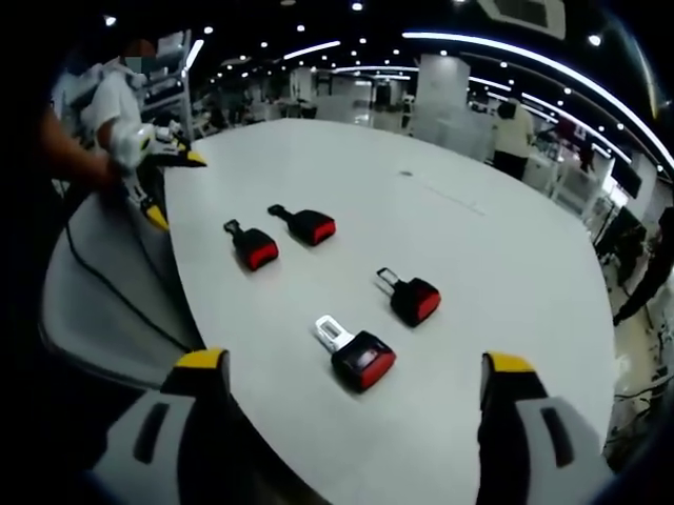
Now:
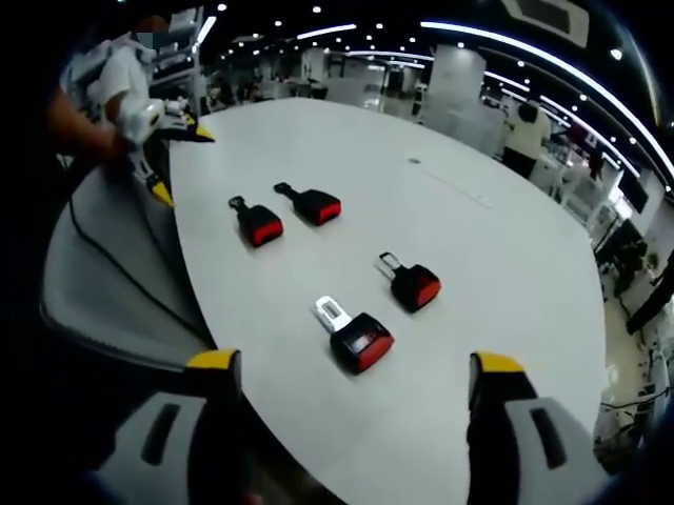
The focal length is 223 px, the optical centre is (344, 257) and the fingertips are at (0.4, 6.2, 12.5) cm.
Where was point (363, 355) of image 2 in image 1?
[366, 374]
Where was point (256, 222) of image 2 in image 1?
[252, 246]
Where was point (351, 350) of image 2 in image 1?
[353, 369]
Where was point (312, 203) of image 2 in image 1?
[306, 223]
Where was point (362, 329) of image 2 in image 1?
[363, 347]
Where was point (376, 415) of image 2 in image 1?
[381, 430]
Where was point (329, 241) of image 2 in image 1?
[325, 260]
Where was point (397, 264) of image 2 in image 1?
[395, 279]
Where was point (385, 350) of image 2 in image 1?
[388, 367]
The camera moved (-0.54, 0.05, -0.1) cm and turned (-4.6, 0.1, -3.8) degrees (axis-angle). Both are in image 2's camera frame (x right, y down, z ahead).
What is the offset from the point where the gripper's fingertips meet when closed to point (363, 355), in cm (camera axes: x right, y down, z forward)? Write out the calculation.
Match in image 1: (366, 374)
Lens distortion: small
With the camera's turn undone = (366, 374) rotated by (4.6, -0.1, 3.8) degrees = (358, 353)
Disparity in x = 358 - 363 = -5 px, too small to triangulate
Depth by eye ≈ 19.0 cm
Right of the camera ≈ 1.8 cm
Down from the camera ≈ 9.0 cm
From the fingertips = (right, down, depth) - fingertips = (1.8, 9.0, 19.0) - (0.4, 6.2, 12.5) = (1.4, 2.8, 6.5) cm
Would the fingertips close on that exact spot? no
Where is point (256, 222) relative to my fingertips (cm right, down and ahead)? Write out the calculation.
Match in image 1: (252, 246)
Lens distortion: small
With the camera's turn undone = (252, 246) rotated by (4.6, -0.1, 3.8) degrees = (252, 222)
Disparity in x = 252 - 256 = -4 px, too small to triangulate
Depth by eye ≈ 29.0 cm
Right of the camera ≈ -12.2 cm
Down from the camera ≈ -4.9 cm
From the fingertips = (right, down, depth) - fingertips = (-12.2, -4.9, 29.0) - (0.4, 6.2, 12.5) = (-12.6, -11.1, 16.5) cm
Would the fingertips close on that exact spot? no
